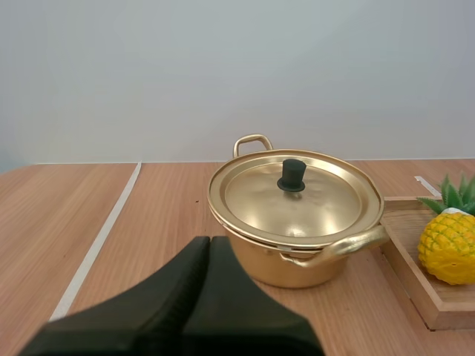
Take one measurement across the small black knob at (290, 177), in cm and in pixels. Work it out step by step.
Real span ≈ 3.2 cm
Endpoints: (290, 191), (292, 159)
Apparent span = √((292 − 290)² + (191 − 159)²) = 32 px
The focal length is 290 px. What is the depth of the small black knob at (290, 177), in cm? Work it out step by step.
Distance from the camera = focal length × real span / apparent span = 290 × 3.2 / 32 = 29.0 cm
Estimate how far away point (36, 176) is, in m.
0.459
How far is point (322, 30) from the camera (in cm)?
40.0
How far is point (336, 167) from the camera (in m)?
0.329
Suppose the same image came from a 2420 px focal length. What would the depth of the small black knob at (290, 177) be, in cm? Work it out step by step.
Distance from the camera = focal length × real span / apparent span = 2420 × 3.2 / 32 = 242.0 cm
